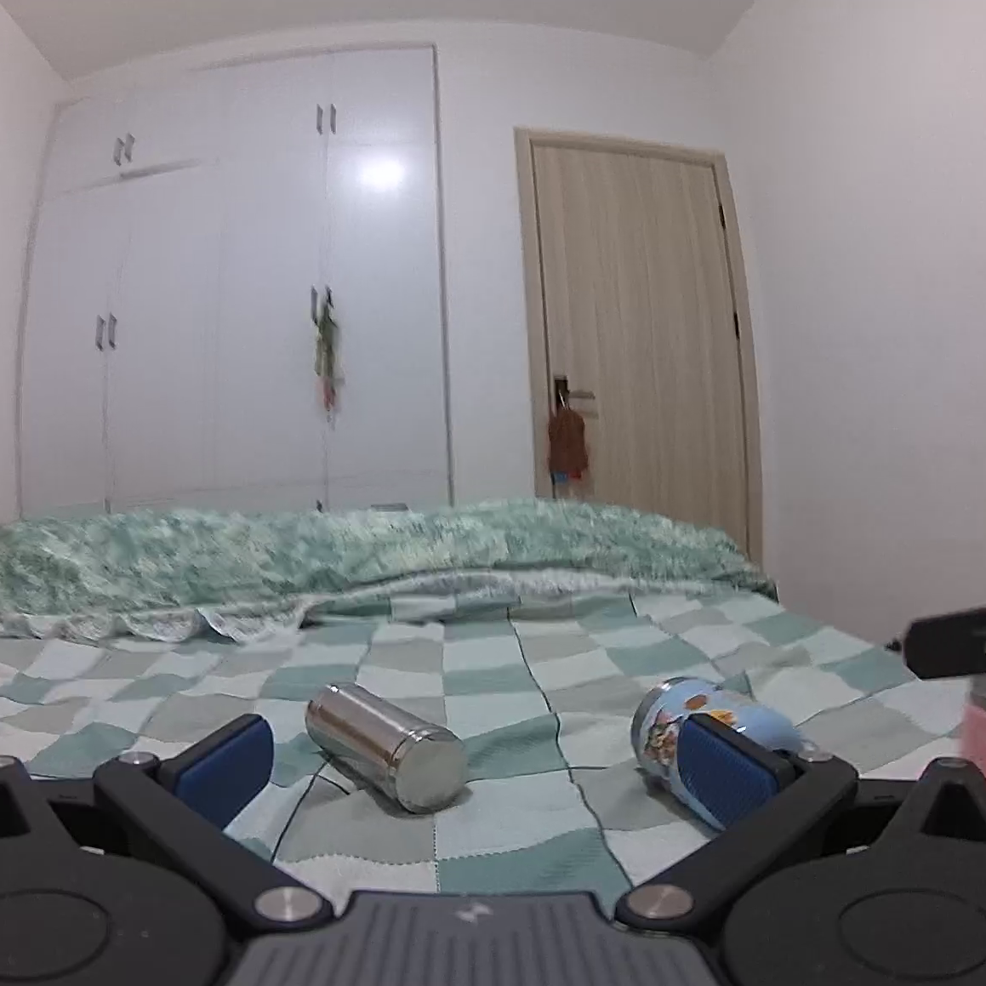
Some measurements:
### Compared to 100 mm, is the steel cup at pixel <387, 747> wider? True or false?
false

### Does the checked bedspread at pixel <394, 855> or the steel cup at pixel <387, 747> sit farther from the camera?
steel cup

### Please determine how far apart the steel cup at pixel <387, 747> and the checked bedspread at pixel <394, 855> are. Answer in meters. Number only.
0.09

